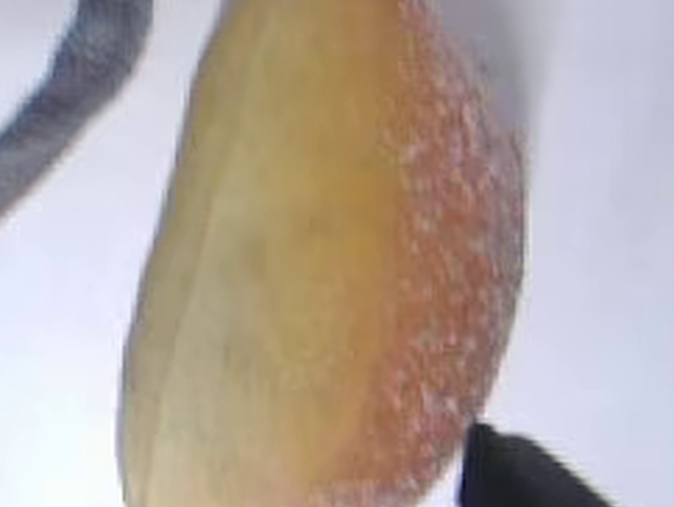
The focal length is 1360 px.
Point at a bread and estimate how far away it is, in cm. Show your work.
Pixel: (327, 260)
Opposite edges: (159, 222), (512, 315)
Span in the image = √((512 − 159)² + (315 − 222)²) = 365 px
True span ≈ 5.9 cm
Distance = focal length × true span ÷ span in the image = 1360 × 5.9 ÷ 365 = 22.0 cm
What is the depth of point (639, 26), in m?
0.26
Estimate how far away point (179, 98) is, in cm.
27.1
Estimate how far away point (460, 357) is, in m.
0.22
